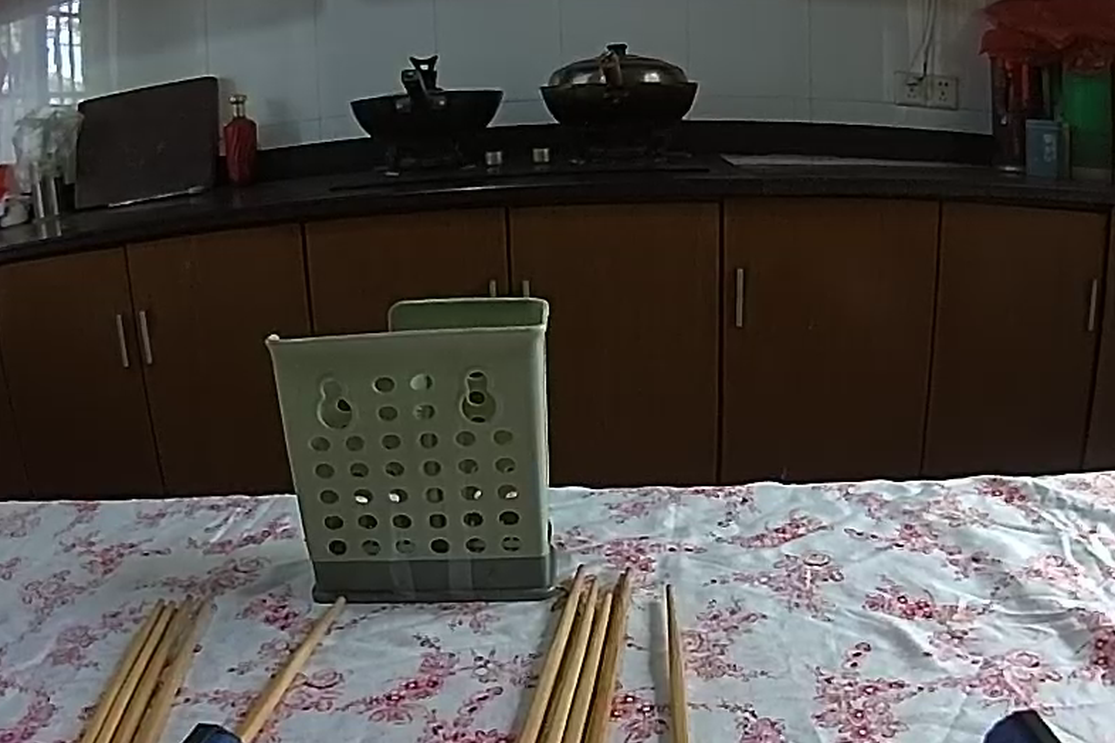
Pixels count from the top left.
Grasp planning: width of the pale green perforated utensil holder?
about 126 millimetres
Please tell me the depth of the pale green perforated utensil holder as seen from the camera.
about 403 millimetres
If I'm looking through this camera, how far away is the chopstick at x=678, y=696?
about 352 millimetres
